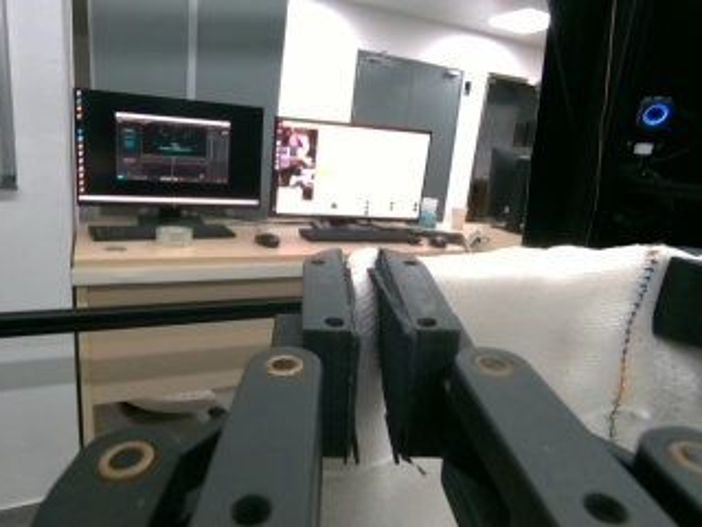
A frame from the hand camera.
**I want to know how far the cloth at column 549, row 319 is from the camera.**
It's roughly 5.4in from the lens.

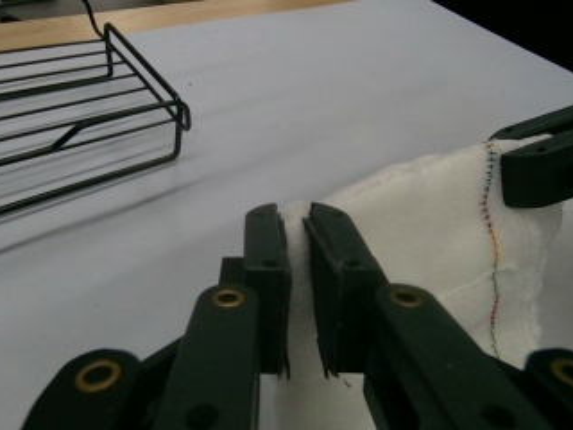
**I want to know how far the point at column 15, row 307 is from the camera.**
It's roughly 6.5in from the lens.

